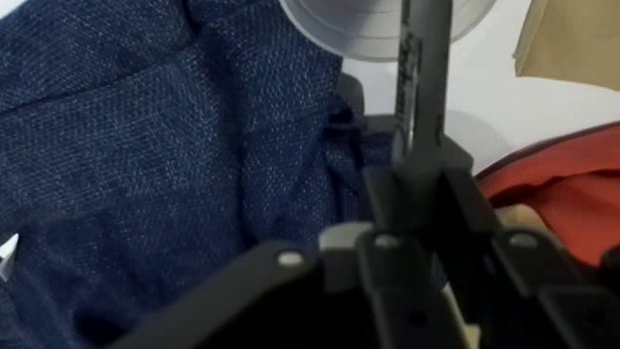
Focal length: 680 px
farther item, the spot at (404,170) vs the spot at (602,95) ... The spot at (602,95).
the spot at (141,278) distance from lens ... 18.9 inches.
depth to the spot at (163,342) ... 3.9 inches.
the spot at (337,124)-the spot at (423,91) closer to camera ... The spot at (423,91).
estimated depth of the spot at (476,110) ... 19.3 inches.
